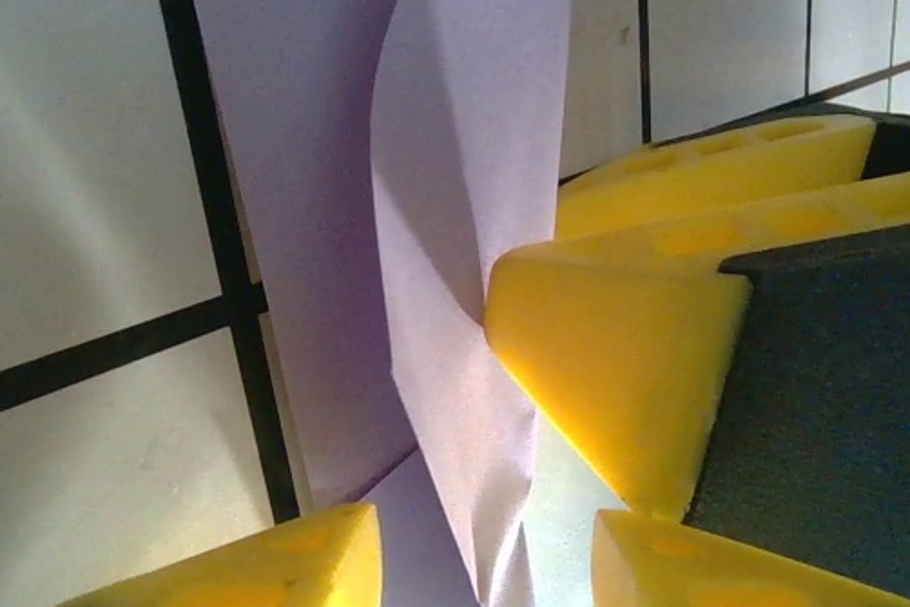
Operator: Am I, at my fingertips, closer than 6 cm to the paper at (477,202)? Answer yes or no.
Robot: Yes
